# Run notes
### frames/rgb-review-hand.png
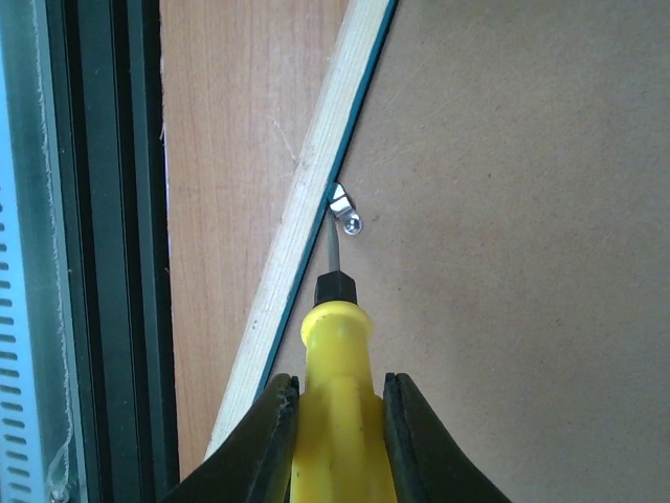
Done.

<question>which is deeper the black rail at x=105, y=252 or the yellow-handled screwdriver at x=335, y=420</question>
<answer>the black rail</answer>
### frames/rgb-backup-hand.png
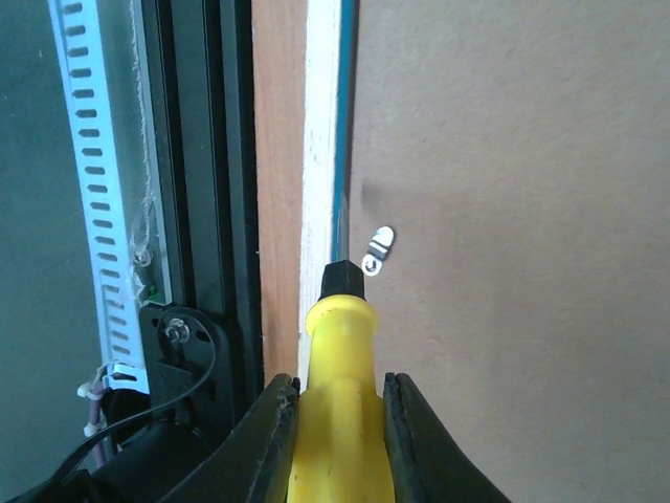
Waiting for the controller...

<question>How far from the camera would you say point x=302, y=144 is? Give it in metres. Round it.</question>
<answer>around 0.19 metres</answer>
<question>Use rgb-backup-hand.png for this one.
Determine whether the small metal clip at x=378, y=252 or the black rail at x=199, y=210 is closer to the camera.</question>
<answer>the small metal clip</answer>
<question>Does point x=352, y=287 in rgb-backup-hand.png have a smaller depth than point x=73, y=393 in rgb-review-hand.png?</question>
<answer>yes</answer>
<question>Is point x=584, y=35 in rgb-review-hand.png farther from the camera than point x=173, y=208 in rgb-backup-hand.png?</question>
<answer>no</answer>
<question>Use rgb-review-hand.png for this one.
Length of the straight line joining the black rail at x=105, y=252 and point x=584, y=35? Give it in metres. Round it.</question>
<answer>around 0.23 metres</answer>
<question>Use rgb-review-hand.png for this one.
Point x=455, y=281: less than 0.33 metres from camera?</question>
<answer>yes</answer>
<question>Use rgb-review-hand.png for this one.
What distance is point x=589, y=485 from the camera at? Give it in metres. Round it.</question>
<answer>around 0.16 metres</answer>
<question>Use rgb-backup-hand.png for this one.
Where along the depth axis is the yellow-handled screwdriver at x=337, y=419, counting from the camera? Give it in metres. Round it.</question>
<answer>around 0.08 metres</answer>
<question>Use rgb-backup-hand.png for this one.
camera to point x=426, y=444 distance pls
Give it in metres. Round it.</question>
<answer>around 0.06 metres</answer>
